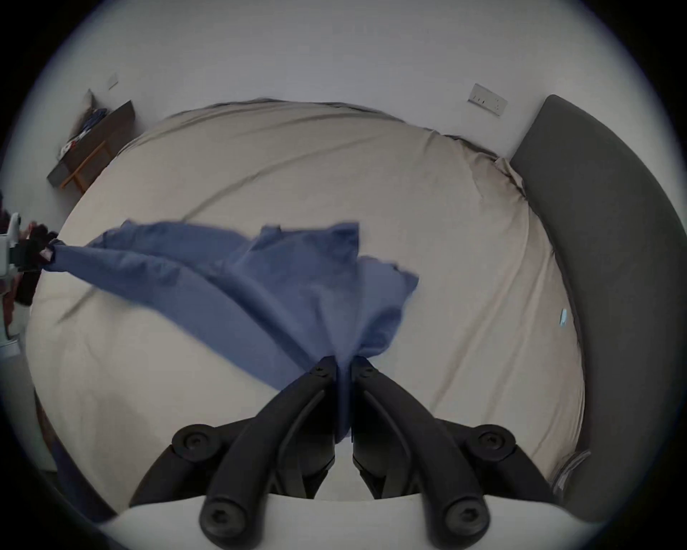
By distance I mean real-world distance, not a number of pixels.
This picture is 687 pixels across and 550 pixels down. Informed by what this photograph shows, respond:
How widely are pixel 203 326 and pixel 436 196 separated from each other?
1.697 feet

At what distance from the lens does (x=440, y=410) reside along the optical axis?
21.6 centimetres

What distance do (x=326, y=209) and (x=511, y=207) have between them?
604 millimetres

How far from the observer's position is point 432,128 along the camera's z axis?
706mm

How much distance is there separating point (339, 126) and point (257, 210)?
45.5cm

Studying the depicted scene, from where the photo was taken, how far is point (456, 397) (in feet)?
0.741

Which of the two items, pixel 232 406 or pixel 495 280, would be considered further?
pixel 495 280

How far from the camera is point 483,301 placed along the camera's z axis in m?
0.304

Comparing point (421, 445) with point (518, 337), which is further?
point (518, 337)

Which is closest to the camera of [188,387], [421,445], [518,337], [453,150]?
[421,445]

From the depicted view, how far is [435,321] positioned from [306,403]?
26.0cm

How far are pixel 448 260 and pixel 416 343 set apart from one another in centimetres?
16.8

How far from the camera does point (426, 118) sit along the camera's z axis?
67.5 centimetres

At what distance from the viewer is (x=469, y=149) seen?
676mm

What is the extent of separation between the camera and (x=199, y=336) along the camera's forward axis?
0.215 metres

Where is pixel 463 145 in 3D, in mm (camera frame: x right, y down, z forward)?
(539, -585, 687)

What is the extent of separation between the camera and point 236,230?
12.20 inches

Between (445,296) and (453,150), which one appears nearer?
(445,296)

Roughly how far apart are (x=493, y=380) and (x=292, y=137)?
72.4cm

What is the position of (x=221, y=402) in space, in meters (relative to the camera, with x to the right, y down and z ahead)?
(-0.152, 0.157, 0.192)

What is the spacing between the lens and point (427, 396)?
22.5cm

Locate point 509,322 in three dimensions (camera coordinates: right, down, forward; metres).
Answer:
(0.308, 0.087, 0.290)

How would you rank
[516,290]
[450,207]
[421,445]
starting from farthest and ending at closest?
1. [450,207]
2. [516,290]
3. [421,445]
